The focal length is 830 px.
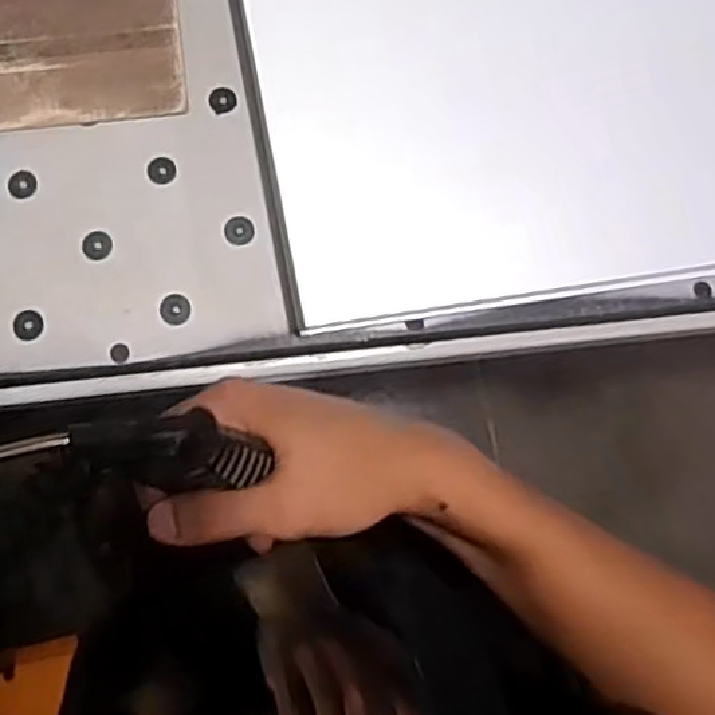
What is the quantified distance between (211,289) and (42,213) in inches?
5.13

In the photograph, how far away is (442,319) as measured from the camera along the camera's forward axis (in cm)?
59.8

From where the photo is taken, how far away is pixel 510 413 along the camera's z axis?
1566mm

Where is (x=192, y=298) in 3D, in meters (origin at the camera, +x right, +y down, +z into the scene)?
(-0.114, -0.040, 0.562)

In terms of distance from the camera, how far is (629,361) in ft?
5.211

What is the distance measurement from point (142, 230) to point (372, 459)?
0.254m

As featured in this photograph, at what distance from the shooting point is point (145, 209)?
0.560 m

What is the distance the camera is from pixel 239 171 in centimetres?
57.4

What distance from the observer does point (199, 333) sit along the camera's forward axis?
0.561 meters

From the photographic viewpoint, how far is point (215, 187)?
570 millimetres

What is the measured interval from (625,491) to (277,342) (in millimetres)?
1159

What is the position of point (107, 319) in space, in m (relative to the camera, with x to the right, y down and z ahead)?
(-0.170, -0.025, 0.550)

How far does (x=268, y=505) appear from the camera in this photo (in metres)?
0.376

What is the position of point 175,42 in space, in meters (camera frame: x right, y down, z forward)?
(-0.133, -0.231, 0.569)

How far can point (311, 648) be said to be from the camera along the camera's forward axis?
0.385m
